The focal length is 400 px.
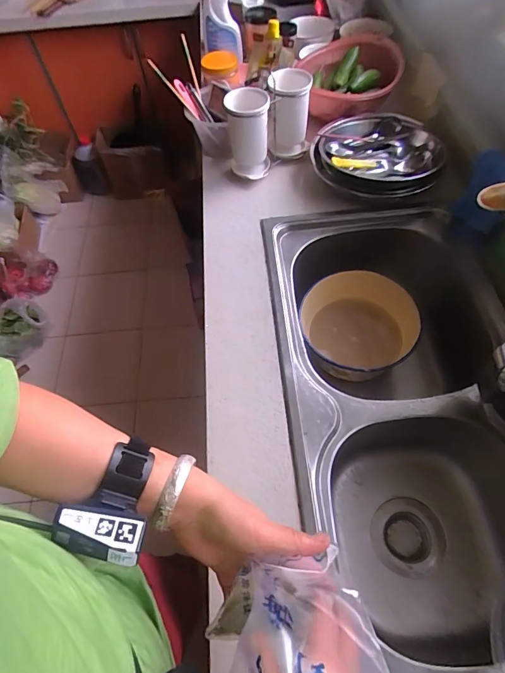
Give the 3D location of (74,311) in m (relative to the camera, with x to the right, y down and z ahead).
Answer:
(-0.736, -0.103, 1.646)

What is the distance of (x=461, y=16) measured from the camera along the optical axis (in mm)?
940

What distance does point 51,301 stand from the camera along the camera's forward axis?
166.0cm

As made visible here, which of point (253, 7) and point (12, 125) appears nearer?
point (253, 7)

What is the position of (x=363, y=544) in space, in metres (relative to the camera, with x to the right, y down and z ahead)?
(0.177, 0.332, 0.633)

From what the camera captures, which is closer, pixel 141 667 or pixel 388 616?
pixel 141 667

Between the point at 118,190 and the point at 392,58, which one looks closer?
the point at 392,58

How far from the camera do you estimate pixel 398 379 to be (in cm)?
76.1

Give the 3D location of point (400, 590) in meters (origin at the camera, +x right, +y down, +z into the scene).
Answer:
(0.221, 0.380, 0.594)

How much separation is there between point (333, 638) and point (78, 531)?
0.210 meters

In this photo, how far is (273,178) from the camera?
0.870 meters

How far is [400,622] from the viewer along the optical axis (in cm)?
56.8

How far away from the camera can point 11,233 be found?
62.90 inches

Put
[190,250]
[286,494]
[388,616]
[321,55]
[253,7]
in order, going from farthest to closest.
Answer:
1. [190,250]
2. [253,7]
3. [321,55]
4. [388,616]
5. [286,494]

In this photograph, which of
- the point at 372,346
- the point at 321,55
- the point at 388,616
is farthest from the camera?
the point at 321,55

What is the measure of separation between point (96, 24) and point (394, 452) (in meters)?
1.844

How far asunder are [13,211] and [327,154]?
4.565 feet

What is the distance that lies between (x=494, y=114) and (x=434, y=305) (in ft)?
1.126

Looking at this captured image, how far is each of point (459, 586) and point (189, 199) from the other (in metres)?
1.399

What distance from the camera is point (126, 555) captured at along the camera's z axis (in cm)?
30.1

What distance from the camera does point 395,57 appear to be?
0.873 metres

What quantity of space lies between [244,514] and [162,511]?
0.232ft

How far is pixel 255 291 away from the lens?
70.6cm
